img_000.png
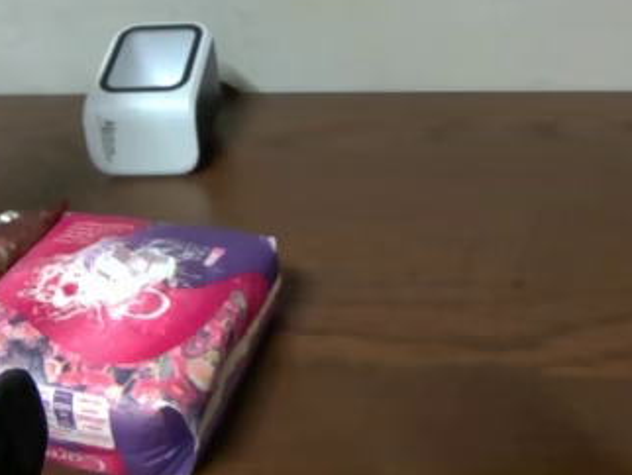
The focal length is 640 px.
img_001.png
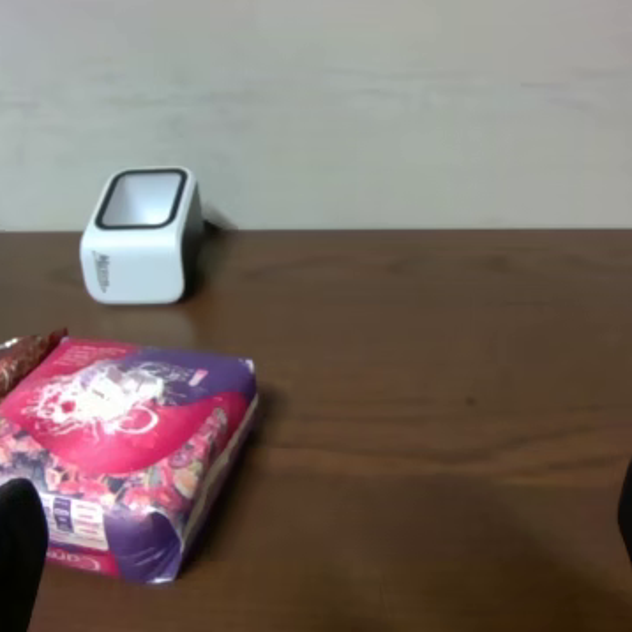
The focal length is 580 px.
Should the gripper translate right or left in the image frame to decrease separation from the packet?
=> left
